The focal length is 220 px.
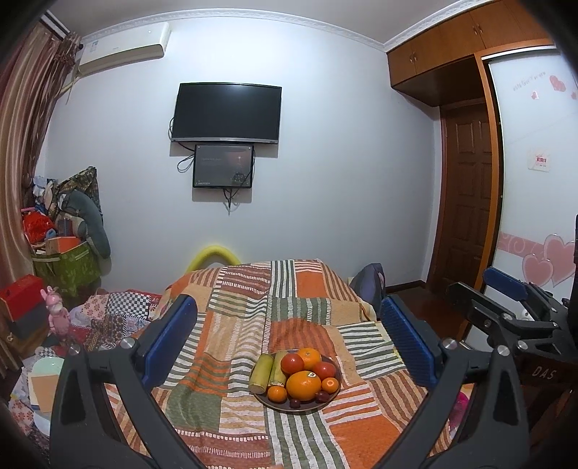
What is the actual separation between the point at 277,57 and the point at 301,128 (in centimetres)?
64.7

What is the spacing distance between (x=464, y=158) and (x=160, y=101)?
263.4 cm

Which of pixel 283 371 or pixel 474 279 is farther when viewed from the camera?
pixel 474 279

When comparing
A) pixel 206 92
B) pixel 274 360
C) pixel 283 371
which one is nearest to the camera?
pixel 283 371

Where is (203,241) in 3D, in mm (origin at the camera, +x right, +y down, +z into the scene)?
(-607, 65, 1482)

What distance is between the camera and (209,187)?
1360 millimetres

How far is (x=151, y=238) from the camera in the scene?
53.76 inches

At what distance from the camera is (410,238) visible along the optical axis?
199.7cm

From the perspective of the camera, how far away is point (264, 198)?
153.8cm

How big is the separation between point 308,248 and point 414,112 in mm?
1735

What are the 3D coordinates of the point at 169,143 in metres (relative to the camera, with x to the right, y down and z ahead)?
(-0.828, -0.611, 1.275)

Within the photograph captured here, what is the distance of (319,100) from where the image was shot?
1.48 m

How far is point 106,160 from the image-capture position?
1144 mm

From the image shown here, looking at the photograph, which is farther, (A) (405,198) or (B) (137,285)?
(A) (405,198)

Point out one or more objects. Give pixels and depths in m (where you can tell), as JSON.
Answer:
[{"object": "striped patchwork cloth", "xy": [253, 314], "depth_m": 0.653}, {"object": "wooden door", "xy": [466, 194], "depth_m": 1.585}, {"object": "green box", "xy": [67, 265]}, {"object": "dark round plate", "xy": [307, 407], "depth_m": 0.315}, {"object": "TV", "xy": [225, 112], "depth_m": 1.277}]

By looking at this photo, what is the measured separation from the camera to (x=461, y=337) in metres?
1.01

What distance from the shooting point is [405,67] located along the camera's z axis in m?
1.35

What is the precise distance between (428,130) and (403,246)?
4.178 feet
